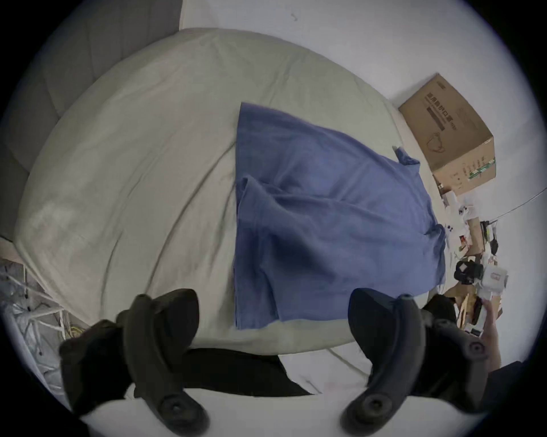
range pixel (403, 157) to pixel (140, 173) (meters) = 0.63
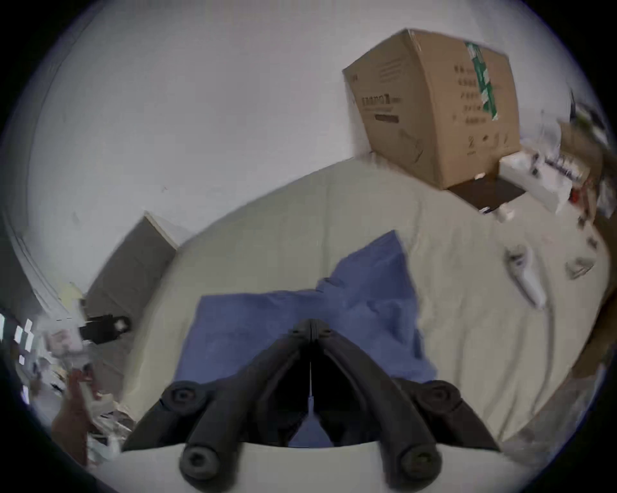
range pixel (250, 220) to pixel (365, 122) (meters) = 0.78
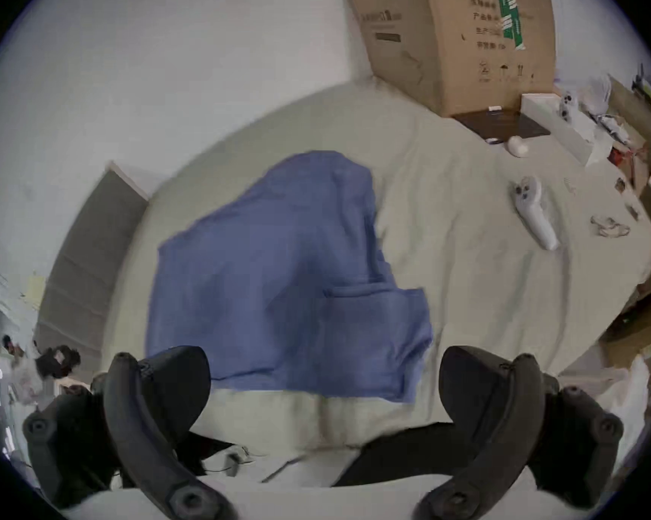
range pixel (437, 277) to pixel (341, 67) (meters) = 1.02
